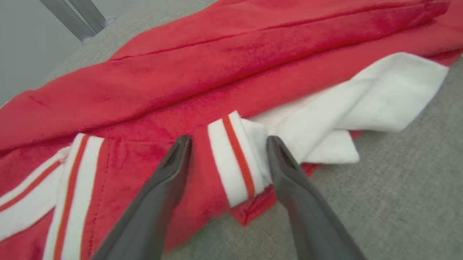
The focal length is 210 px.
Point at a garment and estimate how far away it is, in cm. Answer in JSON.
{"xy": [284, 39], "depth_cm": 11.2}
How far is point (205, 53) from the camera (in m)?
0.113
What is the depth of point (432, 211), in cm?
9.5
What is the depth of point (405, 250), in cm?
9.1
